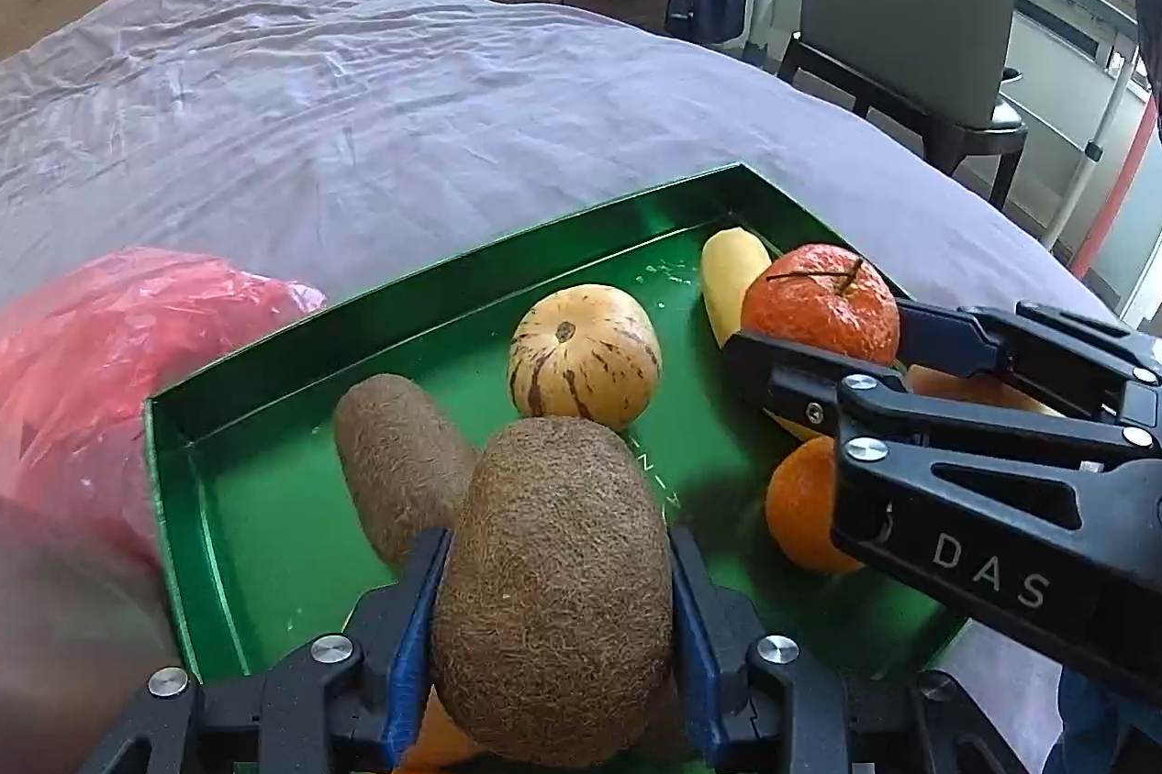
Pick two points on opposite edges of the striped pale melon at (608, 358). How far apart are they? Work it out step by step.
Physical span ≈ 5.0 cm
Opposite edges: (512, 342), (662, 367)
Span in pixels = √((662 - 512)² + (367 - 342)²) = 152 px
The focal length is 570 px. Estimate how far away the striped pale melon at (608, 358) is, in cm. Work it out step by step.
Depth = focal length · physical span / span in pixels = 570 · 5.0 / 152 = 18.8 cm
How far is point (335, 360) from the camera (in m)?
0.217
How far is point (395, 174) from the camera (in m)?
0.301
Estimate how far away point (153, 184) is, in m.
0.328
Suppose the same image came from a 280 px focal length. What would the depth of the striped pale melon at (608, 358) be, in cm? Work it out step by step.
Depth = focal length · physical span / span in pixels = 280 · 5.0 / 152 = 9.2 cm
